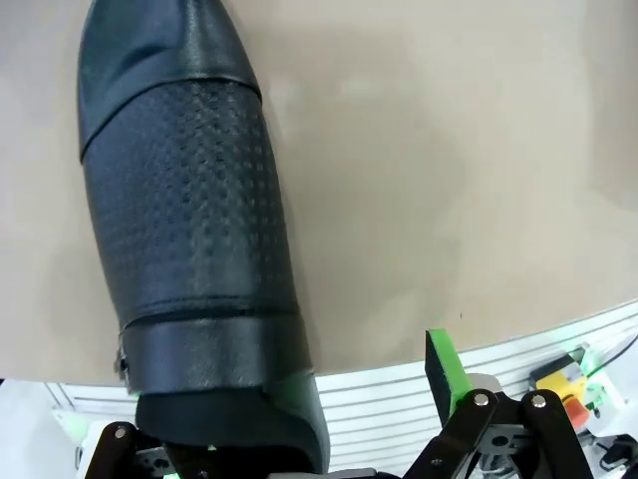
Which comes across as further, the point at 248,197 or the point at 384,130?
the point at 384,130

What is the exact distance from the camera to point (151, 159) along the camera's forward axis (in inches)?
4.25

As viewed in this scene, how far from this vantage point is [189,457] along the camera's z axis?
0.09 meters

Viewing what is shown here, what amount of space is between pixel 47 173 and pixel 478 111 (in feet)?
0.74

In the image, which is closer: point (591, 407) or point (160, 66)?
point (160, 66)

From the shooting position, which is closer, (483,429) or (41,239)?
(483,429)

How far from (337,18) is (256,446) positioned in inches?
6.62

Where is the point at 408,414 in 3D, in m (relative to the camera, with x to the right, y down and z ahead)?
(0.118, 0.235, 0.459)

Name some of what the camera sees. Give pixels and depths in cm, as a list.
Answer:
- shoe (190, 250): 10.6 cm

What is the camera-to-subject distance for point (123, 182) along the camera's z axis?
0.11 m

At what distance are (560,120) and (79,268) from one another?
0.941ft

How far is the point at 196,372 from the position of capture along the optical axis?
99 mm

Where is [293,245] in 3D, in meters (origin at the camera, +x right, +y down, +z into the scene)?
(-0.015, 0.000, 0.182)

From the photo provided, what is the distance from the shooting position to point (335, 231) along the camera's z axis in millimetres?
181

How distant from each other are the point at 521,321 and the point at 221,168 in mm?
217

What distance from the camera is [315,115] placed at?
0.16 metres

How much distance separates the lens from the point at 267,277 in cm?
11.6

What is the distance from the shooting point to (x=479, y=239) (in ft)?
0.62
